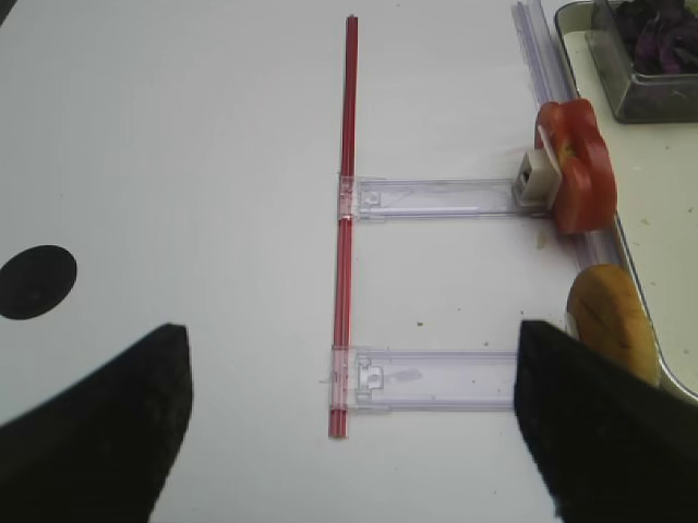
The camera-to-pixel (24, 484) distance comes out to 6.3 cm.
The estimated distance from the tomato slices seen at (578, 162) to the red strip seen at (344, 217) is 16.4 cm.
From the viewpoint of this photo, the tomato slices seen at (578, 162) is 33.8 cm away.
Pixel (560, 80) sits 46.7 cm from the camera.
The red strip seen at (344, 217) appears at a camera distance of 40.0 cm.
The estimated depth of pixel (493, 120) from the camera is 44.6 cm.
